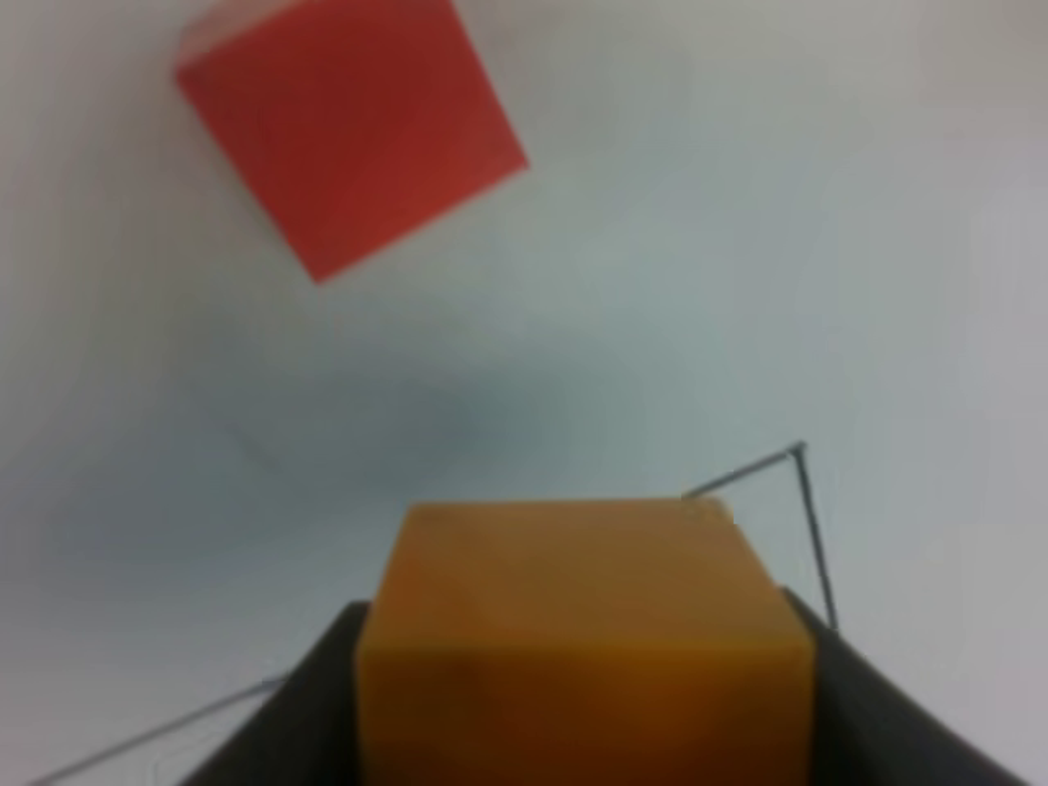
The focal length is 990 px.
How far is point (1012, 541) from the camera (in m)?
0.295
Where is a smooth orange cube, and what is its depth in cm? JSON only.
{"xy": [551, 642], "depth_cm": 9.1}
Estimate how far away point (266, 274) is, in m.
0.197
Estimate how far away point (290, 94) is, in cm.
14.4
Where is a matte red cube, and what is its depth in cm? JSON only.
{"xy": [354, 110], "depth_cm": 14.7}
